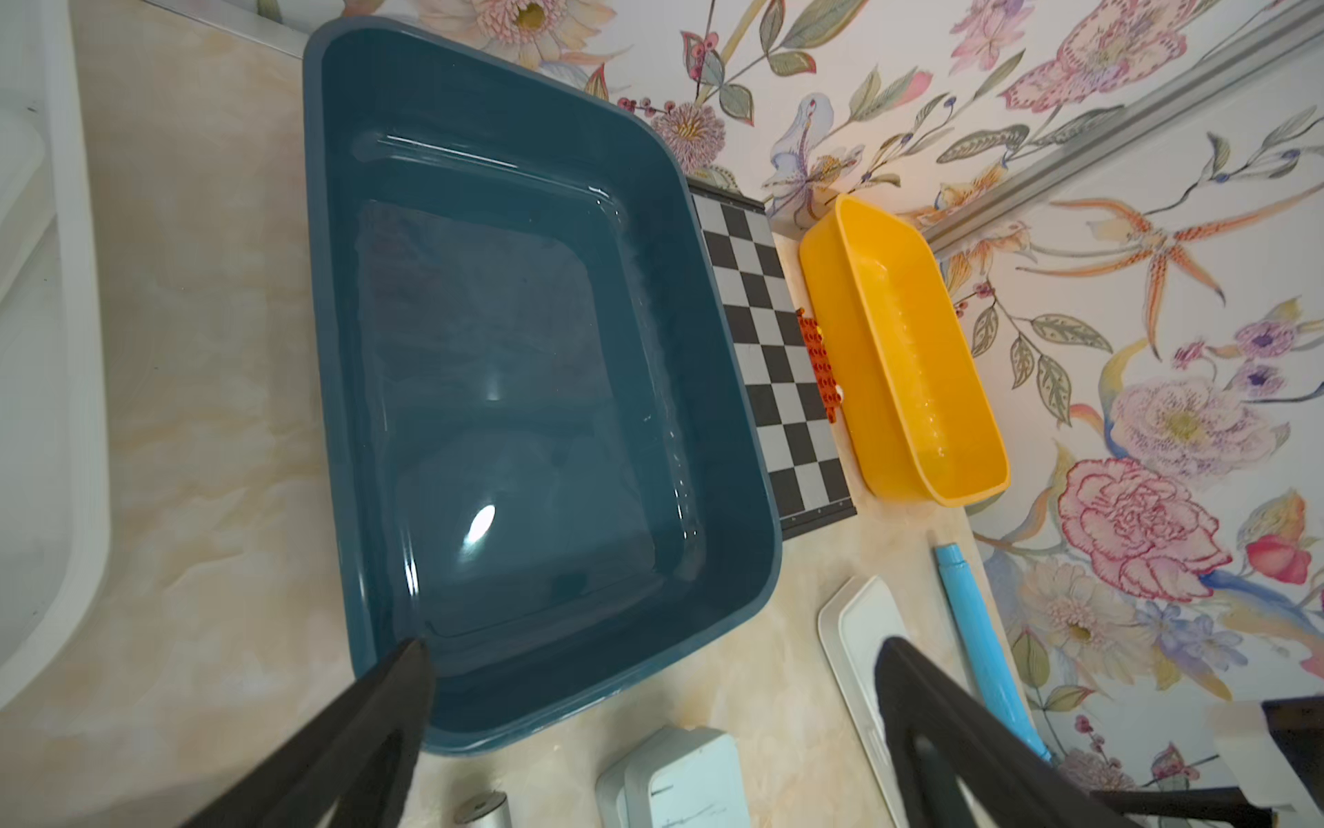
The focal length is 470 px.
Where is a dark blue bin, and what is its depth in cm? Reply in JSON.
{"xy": [558, 533], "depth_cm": 29.5}
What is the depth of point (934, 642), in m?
0.502
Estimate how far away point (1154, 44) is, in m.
0.467
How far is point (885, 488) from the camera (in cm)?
48.8
